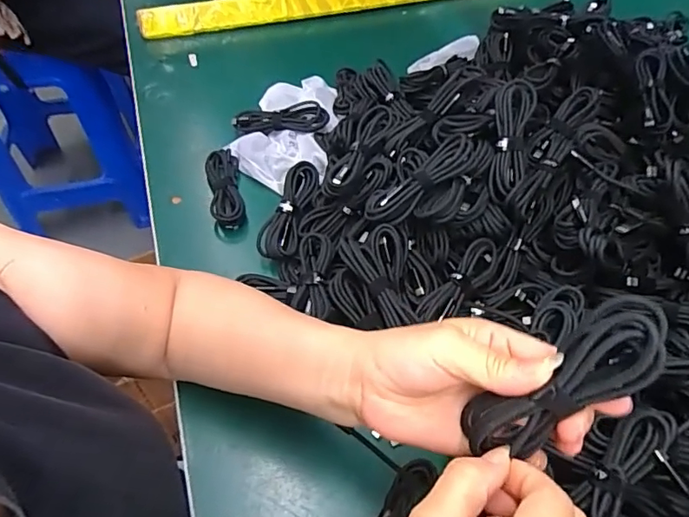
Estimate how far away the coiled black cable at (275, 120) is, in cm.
59.3
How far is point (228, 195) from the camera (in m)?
0.54
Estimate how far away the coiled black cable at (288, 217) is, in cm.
51.3
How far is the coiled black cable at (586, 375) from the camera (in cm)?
23.5
